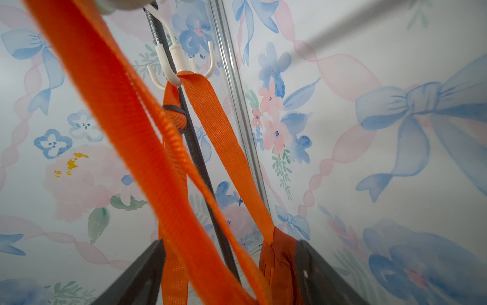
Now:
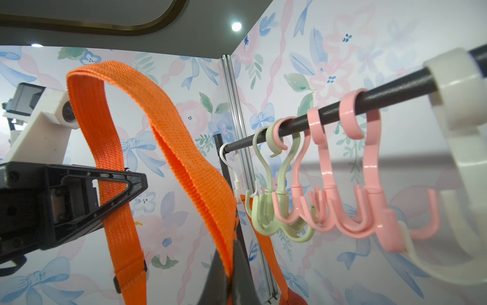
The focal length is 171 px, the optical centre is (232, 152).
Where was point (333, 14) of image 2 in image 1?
out of view
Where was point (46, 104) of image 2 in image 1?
moved
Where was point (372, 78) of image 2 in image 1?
out of view
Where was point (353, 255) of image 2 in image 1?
[387, 178]
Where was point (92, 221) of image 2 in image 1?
moved
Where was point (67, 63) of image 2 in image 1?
out of view
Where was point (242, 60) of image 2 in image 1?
out of view
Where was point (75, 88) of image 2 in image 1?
moved
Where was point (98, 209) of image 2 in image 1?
moved
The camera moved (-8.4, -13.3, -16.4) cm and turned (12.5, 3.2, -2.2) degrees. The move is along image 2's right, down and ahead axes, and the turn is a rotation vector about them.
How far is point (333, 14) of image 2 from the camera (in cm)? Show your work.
Same point in image 1: out of view, so can't triangulate
Depth ≈ 35.9 cm
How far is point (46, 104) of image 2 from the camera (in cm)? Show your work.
Same point in image 1: it moved, so can't triangulate
Depth ≈ 16.0 cm
